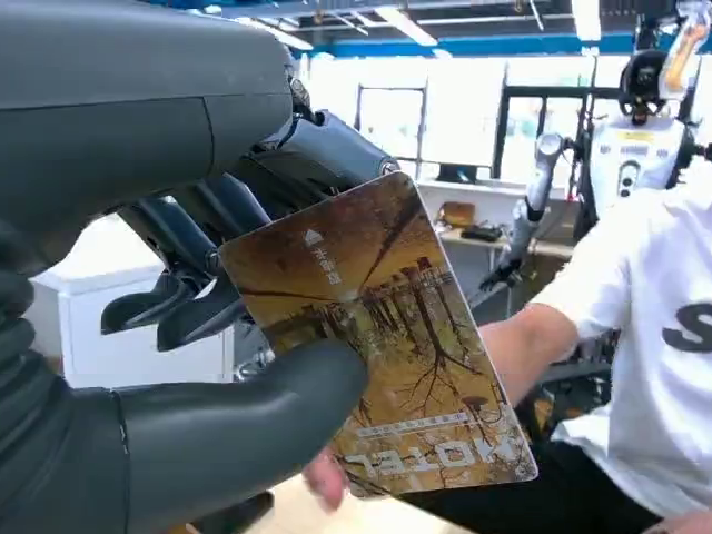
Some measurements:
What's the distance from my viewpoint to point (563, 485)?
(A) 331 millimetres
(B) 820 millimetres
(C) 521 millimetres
(B) 820 millimetres
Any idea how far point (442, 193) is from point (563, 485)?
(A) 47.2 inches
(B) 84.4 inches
(B) 84.4 inches
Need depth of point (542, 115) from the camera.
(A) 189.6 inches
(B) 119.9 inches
(A) 189.6 inches
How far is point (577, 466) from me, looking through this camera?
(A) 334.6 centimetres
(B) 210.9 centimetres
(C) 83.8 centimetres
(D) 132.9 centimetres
(C) 83.8 centimetres
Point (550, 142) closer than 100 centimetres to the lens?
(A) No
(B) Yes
(A) No
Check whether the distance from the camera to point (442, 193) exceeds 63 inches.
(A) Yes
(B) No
(A) Yes
